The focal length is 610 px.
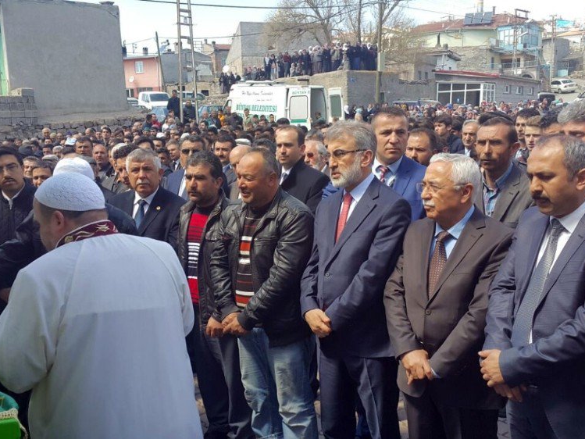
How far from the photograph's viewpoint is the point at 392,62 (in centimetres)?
4292

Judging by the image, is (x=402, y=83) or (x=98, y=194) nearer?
(x=98, y=194)

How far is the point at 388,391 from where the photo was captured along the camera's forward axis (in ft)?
11.7

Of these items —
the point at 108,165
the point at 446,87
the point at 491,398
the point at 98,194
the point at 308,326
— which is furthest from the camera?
the point at 446,87

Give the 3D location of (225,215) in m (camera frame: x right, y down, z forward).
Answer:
(-0.46, -0.03, 4.13)

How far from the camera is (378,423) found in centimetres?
351

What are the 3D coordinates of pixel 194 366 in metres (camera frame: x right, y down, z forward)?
(-0.82, 1.22, 4.99)

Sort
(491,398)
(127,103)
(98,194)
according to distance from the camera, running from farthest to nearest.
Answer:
(127,103)
(491,398)
(98,194)

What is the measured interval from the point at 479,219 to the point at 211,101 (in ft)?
96.5

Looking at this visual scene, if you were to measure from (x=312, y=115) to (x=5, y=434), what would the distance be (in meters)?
16.3

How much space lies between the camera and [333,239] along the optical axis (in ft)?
12.1

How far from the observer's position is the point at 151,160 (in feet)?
16.7

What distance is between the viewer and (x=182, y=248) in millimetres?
4462

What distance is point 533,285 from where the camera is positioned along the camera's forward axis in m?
2.90

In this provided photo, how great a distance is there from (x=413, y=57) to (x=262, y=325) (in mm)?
42099

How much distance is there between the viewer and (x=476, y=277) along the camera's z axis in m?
3.18

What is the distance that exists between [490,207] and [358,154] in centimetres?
121

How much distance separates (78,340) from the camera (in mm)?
2372

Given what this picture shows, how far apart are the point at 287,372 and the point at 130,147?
4.45m

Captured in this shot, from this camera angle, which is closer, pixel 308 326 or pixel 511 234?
pixel 511 234

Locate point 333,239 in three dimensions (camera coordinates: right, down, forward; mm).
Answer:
(246, 121, 3691)

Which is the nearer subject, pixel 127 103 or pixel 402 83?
pixel 127 103

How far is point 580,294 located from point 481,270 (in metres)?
0.54
